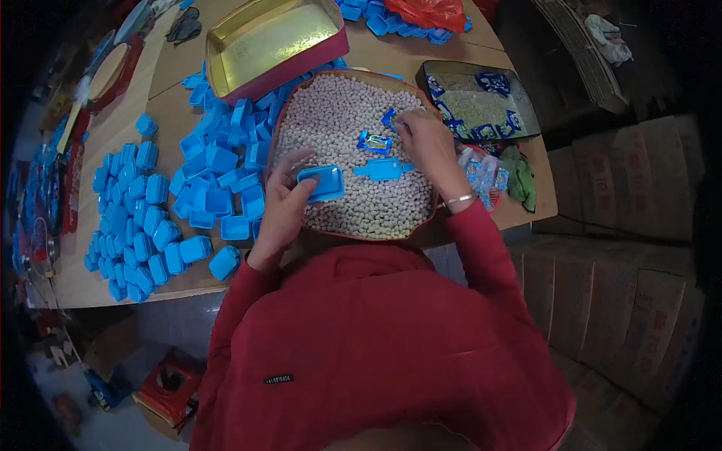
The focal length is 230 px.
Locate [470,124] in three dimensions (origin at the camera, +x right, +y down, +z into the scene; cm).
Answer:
(23.9, -23.8, 42.3)

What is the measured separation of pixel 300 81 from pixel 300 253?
315mm

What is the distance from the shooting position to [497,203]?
39.3 cm

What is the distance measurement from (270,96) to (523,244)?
1.301 meters

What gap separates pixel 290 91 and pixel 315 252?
29.6 cm

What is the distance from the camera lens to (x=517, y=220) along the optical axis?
0.449m

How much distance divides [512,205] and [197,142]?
2.230ft

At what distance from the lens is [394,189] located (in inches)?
15.50

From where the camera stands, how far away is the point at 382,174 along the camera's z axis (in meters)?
0.392

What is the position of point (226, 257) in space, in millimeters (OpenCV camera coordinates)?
(-230, 40, 351)

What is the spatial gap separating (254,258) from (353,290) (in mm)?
142

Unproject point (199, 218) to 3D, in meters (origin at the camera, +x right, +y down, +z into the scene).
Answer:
(-0.320, -0.031, 0.379)

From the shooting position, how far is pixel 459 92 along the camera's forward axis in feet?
1.384

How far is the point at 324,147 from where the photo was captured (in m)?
0.383

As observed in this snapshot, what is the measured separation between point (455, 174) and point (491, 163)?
6.38 inches

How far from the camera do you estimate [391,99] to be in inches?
15.46

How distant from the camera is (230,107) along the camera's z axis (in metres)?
0.324

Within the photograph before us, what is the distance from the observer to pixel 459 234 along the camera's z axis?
0.321 metres
